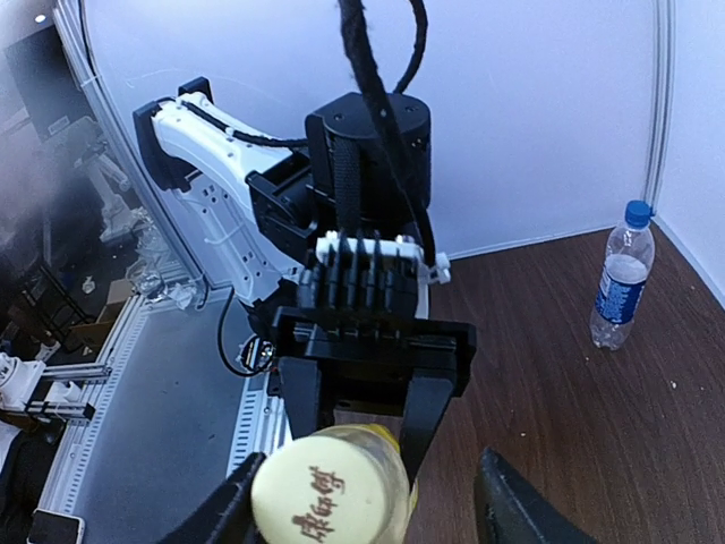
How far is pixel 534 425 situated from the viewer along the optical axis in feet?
1.441

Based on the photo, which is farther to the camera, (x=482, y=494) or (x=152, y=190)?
(x=152, y=190)

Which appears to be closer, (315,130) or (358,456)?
(358,456)

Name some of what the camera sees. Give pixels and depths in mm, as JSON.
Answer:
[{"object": "yellow cap", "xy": [329, 499], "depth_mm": 68}]

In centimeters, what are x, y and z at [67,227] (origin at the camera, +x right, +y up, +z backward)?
(-279.7, 39.7, -280.3)

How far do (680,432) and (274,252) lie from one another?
0.610m

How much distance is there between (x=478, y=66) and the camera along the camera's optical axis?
1.772 ft

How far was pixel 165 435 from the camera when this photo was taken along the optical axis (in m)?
0.551

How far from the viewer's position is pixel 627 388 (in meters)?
0.431

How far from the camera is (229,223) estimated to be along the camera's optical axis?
1.516 feet

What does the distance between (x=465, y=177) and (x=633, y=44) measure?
420 millimetres

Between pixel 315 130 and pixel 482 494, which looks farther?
pixel 315 130

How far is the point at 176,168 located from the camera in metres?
0.394

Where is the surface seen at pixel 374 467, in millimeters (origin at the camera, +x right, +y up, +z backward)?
(1, -40, -71)

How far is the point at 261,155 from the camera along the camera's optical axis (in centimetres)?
28.8

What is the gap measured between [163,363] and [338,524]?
2.473 ft

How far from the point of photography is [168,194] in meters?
0.680

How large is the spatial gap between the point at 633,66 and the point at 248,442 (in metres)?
0.913
